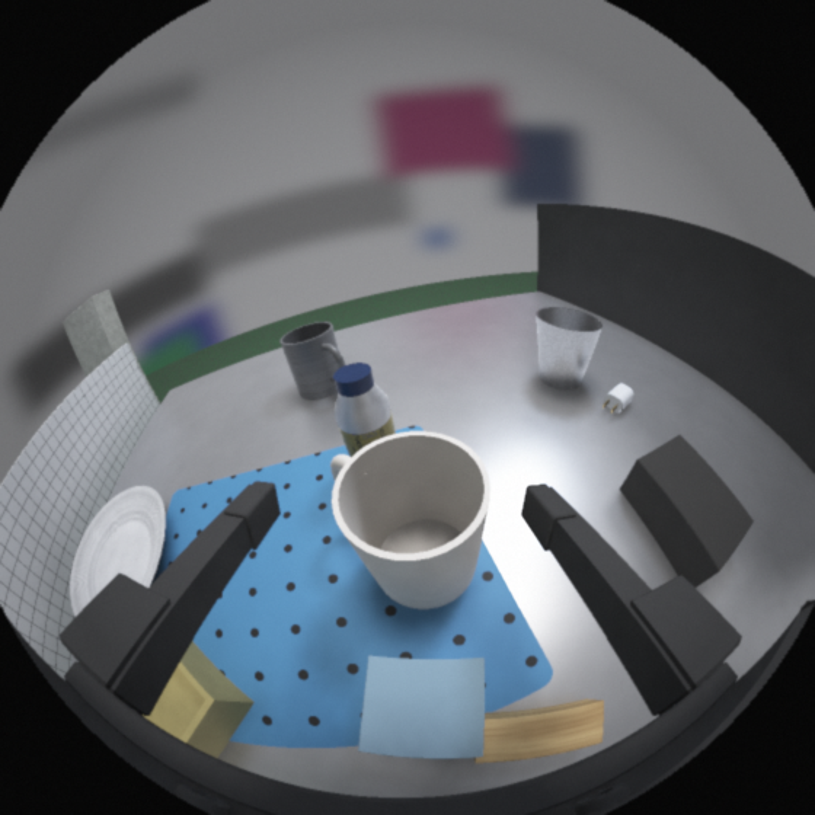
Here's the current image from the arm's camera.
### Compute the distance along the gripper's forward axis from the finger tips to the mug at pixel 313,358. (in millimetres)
269 mm

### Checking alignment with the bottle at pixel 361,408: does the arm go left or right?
left

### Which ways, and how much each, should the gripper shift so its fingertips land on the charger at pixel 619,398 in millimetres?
right 261 mm, then up 11 mm, then forward 175 mm

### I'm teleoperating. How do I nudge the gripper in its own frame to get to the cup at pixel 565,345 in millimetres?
right 192 mm, then up 67 mm, then forward 205 mm

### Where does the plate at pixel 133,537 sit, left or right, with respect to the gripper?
left

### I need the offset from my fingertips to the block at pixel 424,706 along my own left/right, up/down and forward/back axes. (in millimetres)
right 9 mm, then down 90 mm, then back 44 mm

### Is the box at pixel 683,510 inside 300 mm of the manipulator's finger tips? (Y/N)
Y

